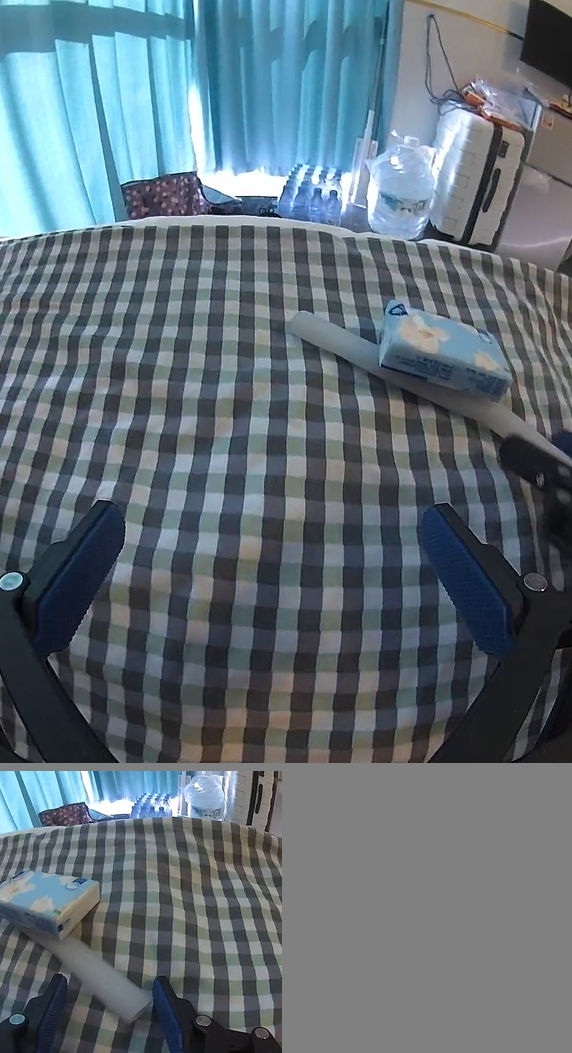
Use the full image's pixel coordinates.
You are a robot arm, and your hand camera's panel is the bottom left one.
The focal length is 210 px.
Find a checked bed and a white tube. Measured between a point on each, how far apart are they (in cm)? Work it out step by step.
Checked bed: pixel (229, 908), depth ≈ 13.5 cm
White tube: pixel (107, 980), depth ≈ 11.9 cm
Gap in the image plane ≈ 9.9 cm
Depth gap = 13.5 - 11.9 = 1.6 cm
Distance = √(gap in the image plane² + depth gap²) = √(9.9² + 1.6²) = 10.0 cm
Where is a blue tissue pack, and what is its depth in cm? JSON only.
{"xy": [46, 905], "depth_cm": 13.0}
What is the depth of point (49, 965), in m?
0.141
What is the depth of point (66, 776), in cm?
125.4
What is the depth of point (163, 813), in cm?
114.2
